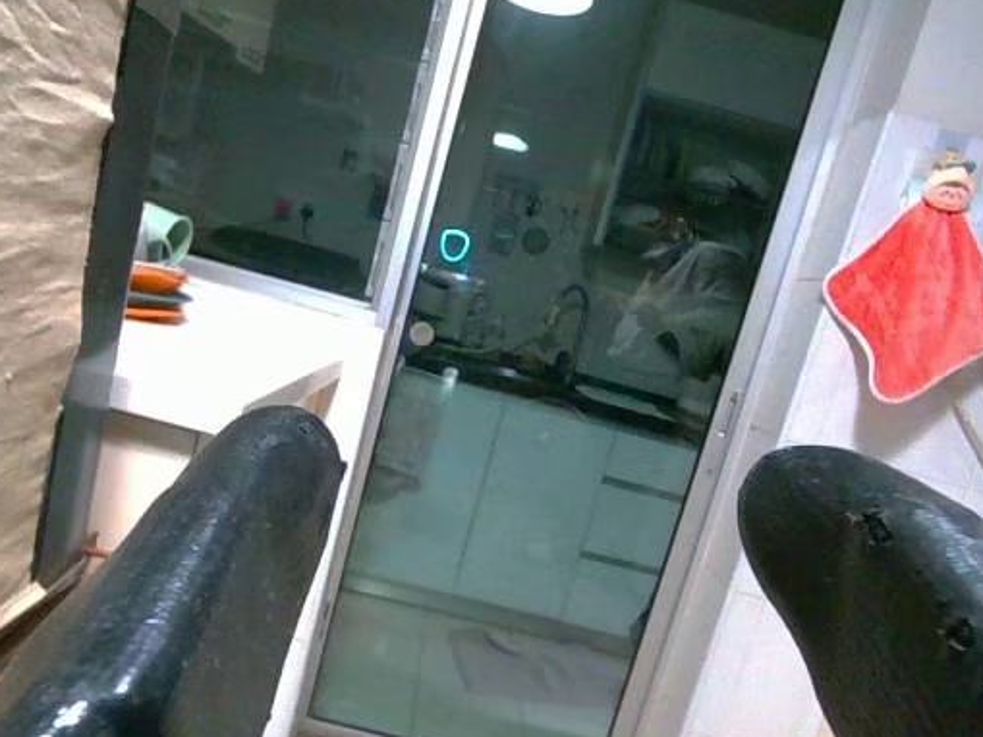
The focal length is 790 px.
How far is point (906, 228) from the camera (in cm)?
106.2
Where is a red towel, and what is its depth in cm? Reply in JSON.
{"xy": [918, 300], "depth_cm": 105.0}
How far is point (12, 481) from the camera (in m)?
0.454
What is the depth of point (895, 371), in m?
1.054
